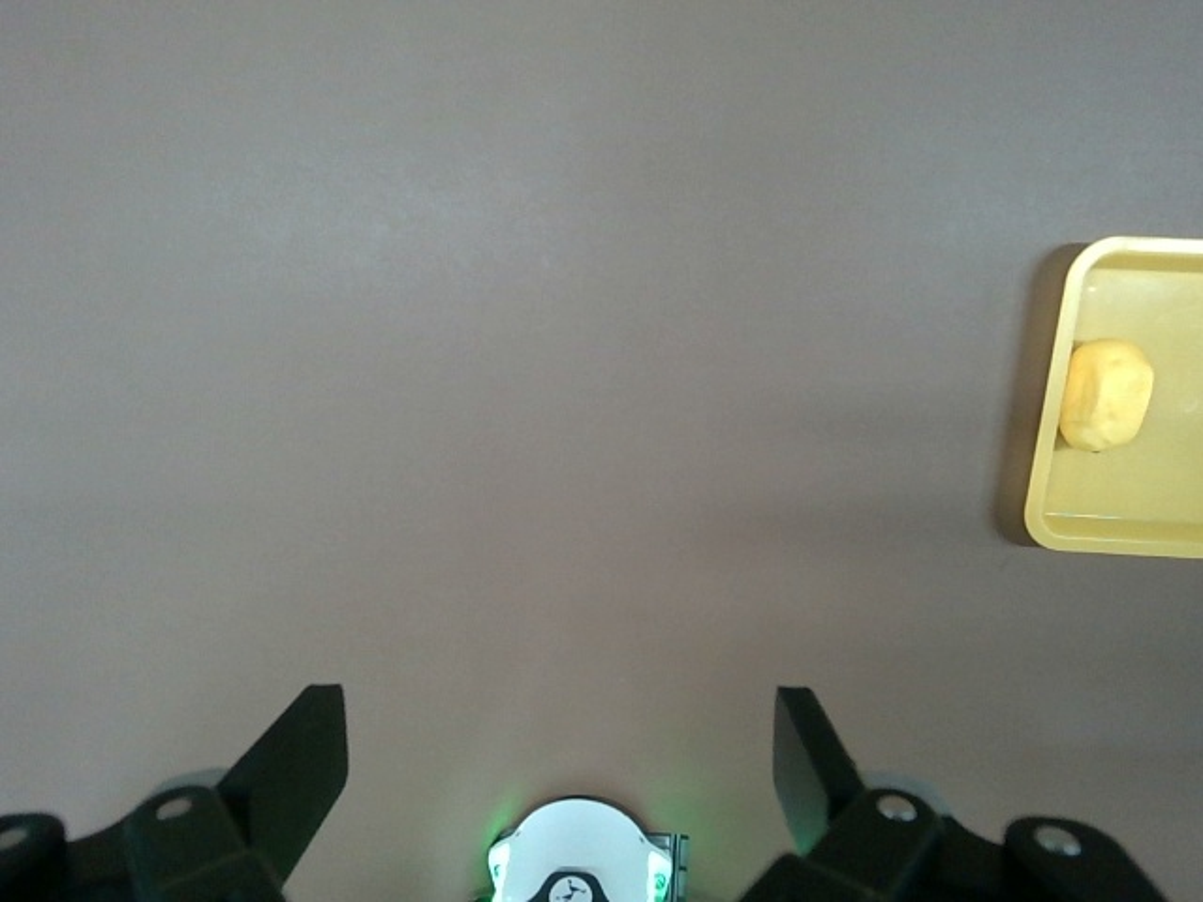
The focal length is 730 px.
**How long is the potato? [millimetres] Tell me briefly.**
87 millimeters, roughly.

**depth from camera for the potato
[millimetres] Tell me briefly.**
About 564 millimeters.

